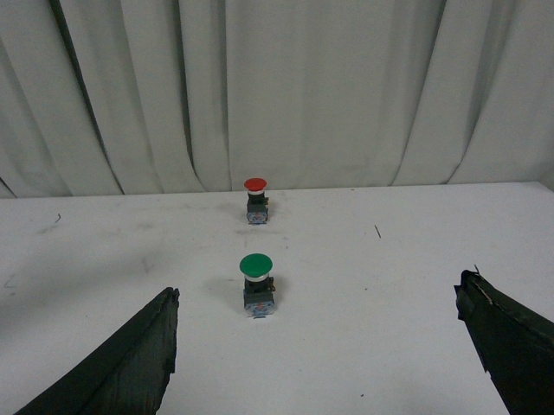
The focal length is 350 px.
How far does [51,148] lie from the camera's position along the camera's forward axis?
2.065 feet

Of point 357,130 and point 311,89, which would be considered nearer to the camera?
point 311,89

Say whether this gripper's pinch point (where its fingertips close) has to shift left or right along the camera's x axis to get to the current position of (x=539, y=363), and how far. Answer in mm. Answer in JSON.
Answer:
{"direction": "right", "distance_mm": 48}

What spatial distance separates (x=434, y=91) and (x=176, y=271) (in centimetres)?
51.0

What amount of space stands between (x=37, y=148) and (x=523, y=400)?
77.6cm

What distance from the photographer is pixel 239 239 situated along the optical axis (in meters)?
0.567

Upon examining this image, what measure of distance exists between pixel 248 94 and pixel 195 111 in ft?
0.323

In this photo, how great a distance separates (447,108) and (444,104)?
1.0cm

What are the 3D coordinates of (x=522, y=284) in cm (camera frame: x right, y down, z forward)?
(33.2, 10.0, 46.3)

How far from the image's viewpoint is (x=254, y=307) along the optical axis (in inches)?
16.19

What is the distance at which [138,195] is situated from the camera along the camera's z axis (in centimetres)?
70.5

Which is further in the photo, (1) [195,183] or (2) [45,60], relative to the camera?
(1) [195,183]

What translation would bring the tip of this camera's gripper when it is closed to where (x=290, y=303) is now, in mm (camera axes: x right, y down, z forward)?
(8, 97, 344)

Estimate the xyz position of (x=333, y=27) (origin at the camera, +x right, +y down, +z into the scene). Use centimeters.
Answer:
(8.6, -28.3, 52.5)

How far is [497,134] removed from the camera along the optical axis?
0.628m

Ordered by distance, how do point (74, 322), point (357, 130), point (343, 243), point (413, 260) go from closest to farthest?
1. point (74, 322)
2. point (413, 260)
3. point (343, 243)
4. point (357, 130)

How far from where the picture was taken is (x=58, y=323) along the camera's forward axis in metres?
0.427

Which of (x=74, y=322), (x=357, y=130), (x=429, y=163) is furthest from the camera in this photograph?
(x=429, y=163)

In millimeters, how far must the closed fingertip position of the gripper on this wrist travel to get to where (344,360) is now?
313

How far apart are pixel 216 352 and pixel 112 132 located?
1.451 ft

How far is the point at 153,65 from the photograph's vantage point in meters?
0.542

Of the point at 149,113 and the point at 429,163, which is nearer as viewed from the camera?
the point at 149,113

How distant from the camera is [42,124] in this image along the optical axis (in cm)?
60.1

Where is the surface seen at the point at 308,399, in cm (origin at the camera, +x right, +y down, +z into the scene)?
(3.0, 18.5, 33.8)

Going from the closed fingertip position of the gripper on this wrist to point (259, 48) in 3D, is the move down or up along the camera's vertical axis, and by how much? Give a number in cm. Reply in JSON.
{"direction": "up", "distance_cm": 27.8}

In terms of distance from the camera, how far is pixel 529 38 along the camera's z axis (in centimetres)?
52.7

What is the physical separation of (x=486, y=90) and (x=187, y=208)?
57.0 centimetres
